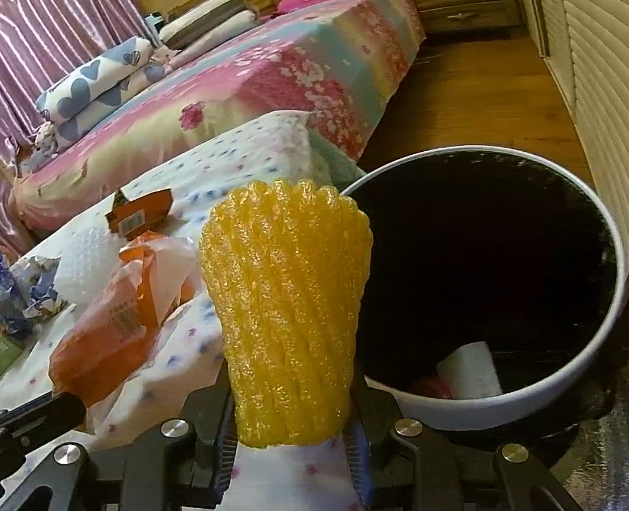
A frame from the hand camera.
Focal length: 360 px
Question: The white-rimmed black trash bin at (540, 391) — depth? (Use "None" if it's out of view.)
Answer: 119 mm

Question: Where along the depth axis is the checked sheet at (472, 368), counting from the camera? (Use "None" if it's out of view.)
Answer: None

